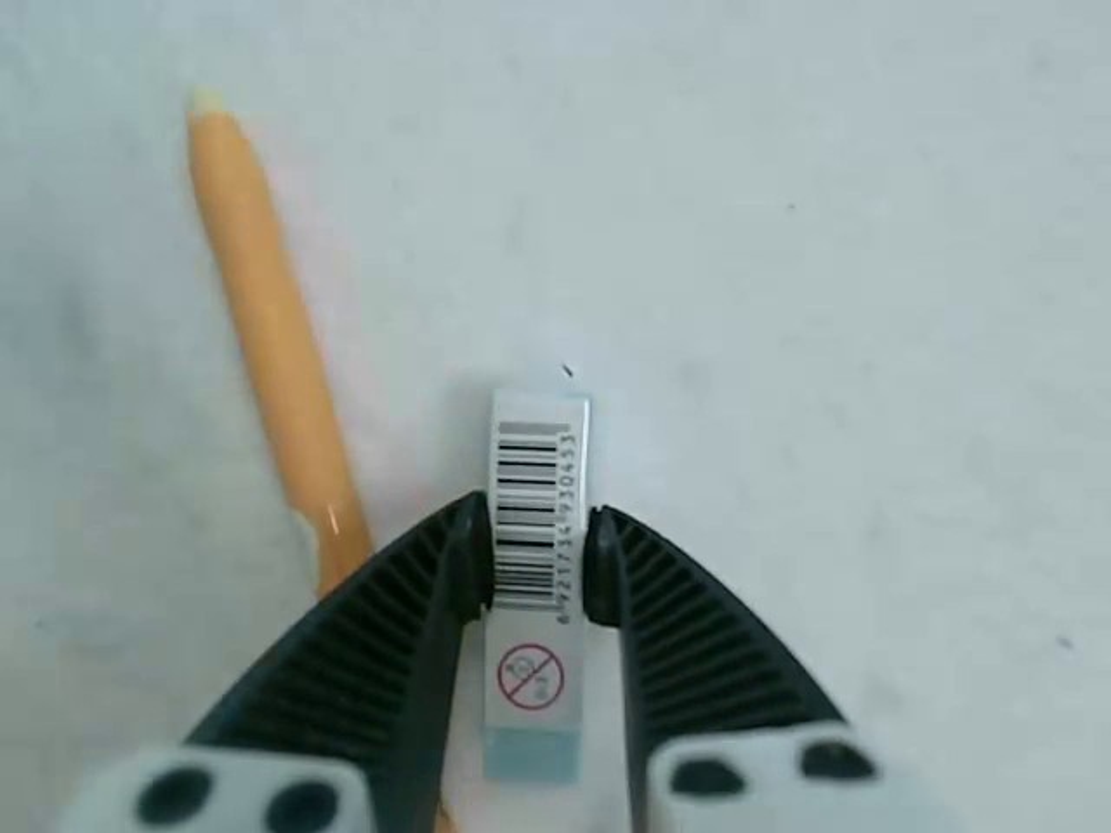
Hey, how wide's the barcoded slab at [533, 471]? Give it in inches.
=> The breadth of the barcoded slab at [533, 471] is about 0.6in.
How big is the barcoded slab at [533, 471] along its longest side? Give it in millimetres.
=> The overall length of the barcoded slab at [533, 471] works out to 67mm.
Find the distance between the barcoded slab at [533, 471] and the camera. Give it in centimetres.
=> The barcoded slab at [533, 471] sits 13.5cm from the camera.
